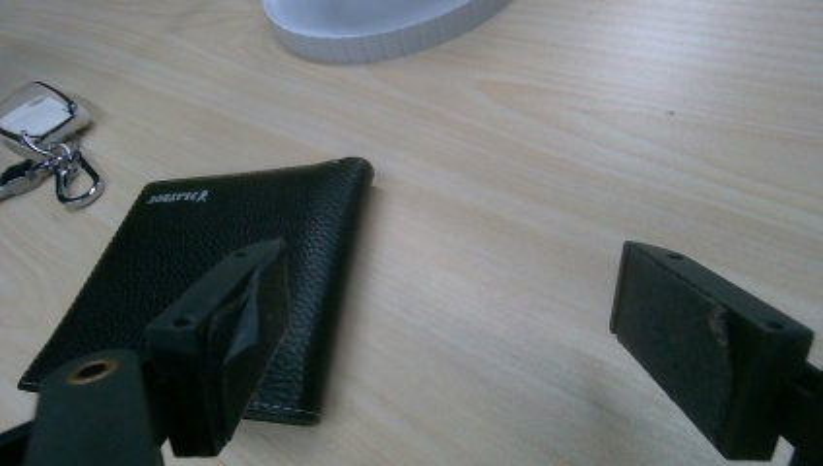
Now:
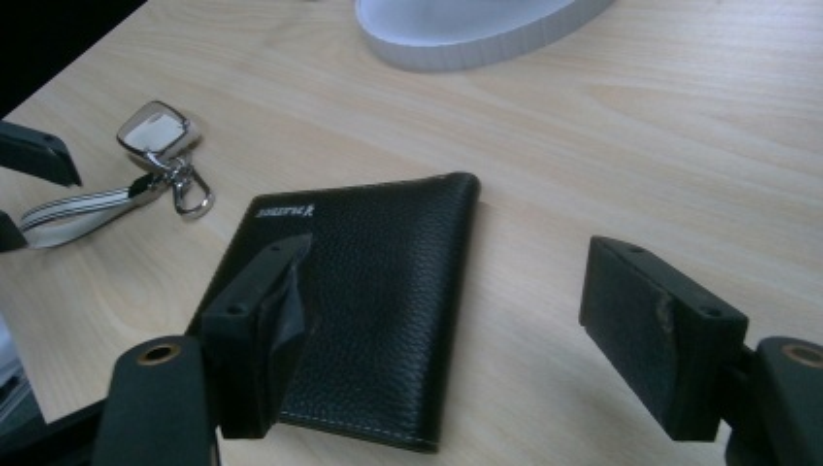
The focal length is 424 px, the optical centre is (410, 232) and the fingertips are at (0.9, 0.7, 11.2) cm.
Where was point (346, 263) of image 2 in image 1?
[236, 245]
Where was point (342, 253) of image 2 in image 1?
[233, 235]
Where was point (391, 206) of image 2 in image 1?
[284, 190]
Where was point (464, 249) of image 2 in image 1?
[353, 229]
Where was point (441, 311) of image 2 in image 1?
[326, 287]
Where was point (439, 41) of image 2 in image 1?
[343, 34]
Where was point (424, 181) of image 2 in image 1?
[318, 165]
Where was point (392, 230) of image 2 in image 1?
[283, 212]
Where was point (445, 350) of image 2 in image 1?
[329, 325]
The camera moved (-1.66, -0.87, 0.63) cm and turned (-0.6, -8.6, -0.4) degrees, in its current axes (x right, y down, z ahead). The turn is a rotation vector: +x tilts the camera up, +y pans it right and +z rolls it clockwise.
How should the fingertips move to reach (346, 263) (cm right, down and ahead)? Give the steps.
Same point in image 1: (236, 245)
Lens distortion: small
Without the rotation = (236, 245) rotated by (0.6, 8.6, 0.4) degrees = (307, 239)
Shift in x = 307 − 346 = -39 px
Pixels from centre = 307 − 410 = -103 px
Depth = (focal length × move right − pixels from centre × move ahead) ÷ shift = (424 × (-1.66) − (-103) × 0.63) ÷ (-39) = (-703.84 − (-64.89)) ÷ (-39) = -638.95 ÷ (-39) = 16.4 cm
Right of the camera = (x − centre x) × depth ÷ focal length = (346 − 410) × 16.4 ÷ 424 = -2.5 cm
Down from the camera = (y − centre y) × depth ÷ focal length = (263 − 232) × 16.4 ÷ 424 = 1.2 cm
Offset = (right, down, depth) − fingertips = (-2.5, 1.2, 16.4) − (0.9, 0.7, 11.2) = (-3.4, 0.5, 5.2) cm
Is that point where the fingertips would close? no
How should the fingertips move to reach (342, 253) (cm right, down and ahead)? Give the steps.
Same point in image 1: (233, 235)
Lens distortion: small
Without the rotation = (233, 235) rotated by (0.6, 8.6, 0.4) degrees = (304, 230)
Shift in x = 304 − 342 = -38 px
Pixels from centre = 304 − 410 = -106 px
Depth = (focal length × move right − pixels from centre × move ahead) ÷ shift = (424 × (-1.66) − (-106) × 0.63) ÷ (-38) = (-703.84 − (-66.78)) ÷ (-38) = -637.06 ÷ (-38) = 16.8 cm
Right of the camera = (x − centre x) × depth ÷ focal length = (342 − 410) × 16.8 ÷ 424 = -2.7 cm
Down from the camera = (y − centre y) × depth ÷ focal length = (253 − 232) × 16.8 ÷ 424 = 0.8 cm
Offset = (right, down, depth) − fingertips = (-2.7, 0.8, 16.8) − (0.9, 0.7, 11.2) = (-3.6, 0.1, 5.6) cm
Is that point where the fingertips would close? no
